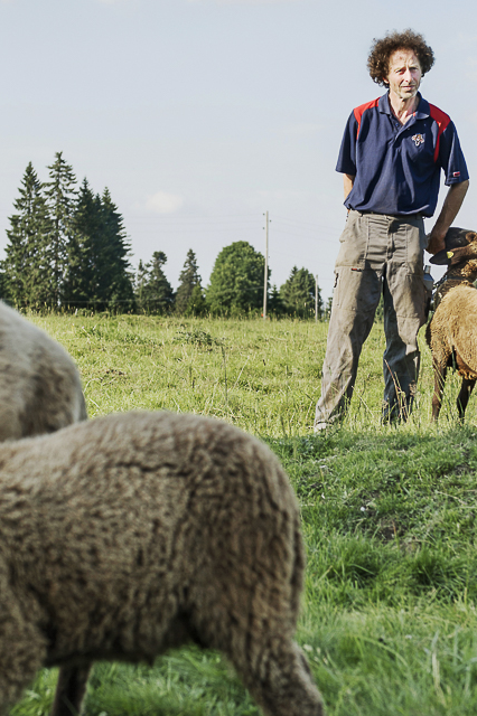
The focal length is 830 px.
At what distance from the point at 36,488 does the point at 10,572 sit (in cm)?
25

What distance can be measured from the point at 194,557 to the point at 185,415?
56 cm

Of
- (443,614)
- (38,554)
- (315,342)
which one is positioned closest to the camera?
(38,554)

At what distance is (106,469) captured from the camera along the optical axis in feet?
8.54

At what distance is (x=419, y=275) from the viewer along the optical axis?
7639 millimetres

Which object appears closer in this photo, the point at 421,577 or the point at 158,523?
the point at 158,523

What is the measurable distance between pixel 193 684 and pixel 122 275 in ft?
209

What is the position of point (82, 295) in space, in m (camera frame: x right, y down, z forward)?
(-11.42, -4.56, 59.95)

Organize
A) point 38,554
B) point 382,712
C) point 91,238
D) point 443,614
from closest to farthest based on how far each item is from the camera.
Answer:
point 38,554
point 382,712
point 443,614
point 91,238

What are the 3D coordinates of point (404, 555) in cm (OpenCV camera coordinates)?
(96, 113, 485)

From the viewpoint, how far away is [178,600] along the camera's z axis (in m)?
2.58

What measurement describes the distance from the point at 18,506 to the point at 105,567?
32 centimetres

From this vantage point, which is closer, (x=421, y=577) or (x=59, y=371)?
(x=59, y=371)

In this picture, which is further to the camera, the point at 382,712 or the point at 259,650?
the point at 382,712

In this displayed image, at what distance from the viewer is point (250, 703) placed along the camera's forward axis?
3.40 metres

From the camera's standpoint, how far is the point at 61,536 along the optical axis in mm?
2487

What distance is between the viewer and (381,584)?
455 centimetres

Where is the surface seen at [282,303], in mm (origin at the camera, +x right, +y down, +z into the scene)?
(3621, -4493, 67758)

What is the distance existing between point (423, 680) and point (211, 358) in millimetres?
11448

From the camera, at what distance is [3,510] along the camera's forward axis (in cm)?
249

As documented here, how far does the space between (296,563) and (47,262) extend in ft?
197

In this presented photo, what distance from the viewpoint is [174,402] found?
10.1 m

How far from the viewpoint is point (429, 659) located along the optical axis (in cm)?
353
